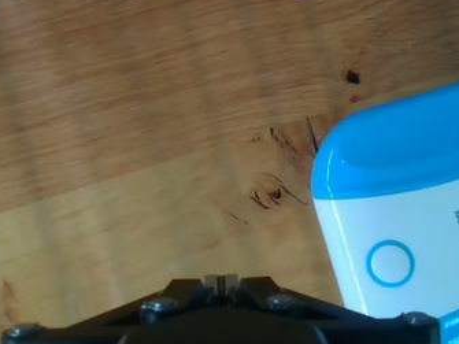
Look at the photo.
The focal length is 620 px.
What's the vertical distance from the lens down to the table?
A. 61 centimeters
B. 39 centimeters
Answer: B
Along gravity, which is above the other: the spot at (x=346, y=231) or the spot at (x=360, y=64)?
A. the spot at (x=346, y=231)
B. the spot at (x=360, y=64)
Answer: A
